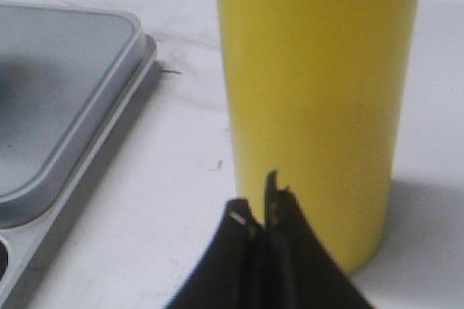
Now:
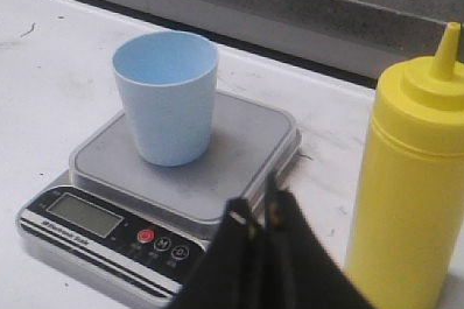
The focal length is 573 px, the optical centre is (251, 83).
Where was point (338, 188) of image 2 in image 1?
[221, 102]
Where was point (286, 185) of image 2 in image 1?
[147, 116]
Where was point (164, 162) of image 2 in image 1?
out of view
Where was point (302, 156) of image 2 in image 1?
[166, 72]
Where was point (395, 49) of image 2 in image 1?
out of view
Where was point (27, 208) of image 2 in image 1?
out of view
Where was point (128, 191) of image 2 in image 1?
out of view
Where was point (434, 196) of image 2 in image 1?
[351, 54]
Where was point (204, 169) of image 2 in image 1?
out of view
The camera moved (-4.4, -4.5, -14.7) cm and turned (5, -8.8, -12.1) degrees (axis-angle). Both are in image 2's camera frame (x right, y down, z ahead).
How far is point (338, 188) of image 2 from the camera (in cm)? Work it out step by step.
In image 1: (221, 102)
Lens distortion: small
With the camera's turn undone = (221, 102) rotated by (-5, 8.8, 12.1) degrees = (300, 155)
Shift in x = 300 - 338 = -38 px
Pixels from centre = 300 - 251 = 49 px
Depth = (focal length · move right - pixels from centre · move ahead) / shift = (573 · (-4.4) - 49 · (-14.7)) / (-38) = (-2521.2 - (-720.3)) / (-38) = -1800.9 / (-38) = 47.4 cm
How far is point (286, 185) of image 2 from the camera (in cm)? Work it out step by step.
In image 1: (147, 116)
Lens distortion: small
With the camera's turn undone = (147, 116) rotated by (-5, 8.8, 12.1) degrees = (225, 152)
Shift in x = 225 - 286 = -61 px
Pixels from centre = 225 - 251 = -26 px
Depth = (focal length · move right - pixels from centre · move ahead) / shift = (573 · (-4.4) - (-26) · (-14.7)) / (-61) = (-2521.2 - 382.2) / (-61) = -2903.4 / (-61) = 47.6 cm
